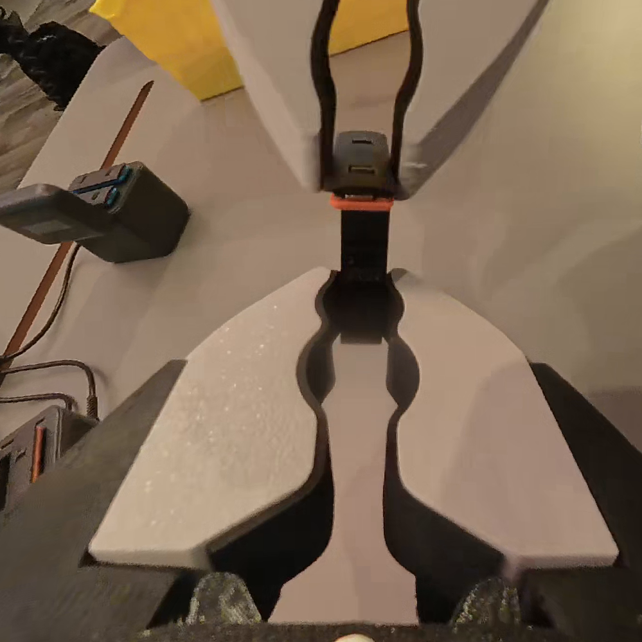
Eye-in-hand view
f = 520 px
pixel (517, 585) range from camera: 2.4 in
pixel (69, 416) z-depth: 10.3 in
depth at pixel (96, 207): 12.9 in
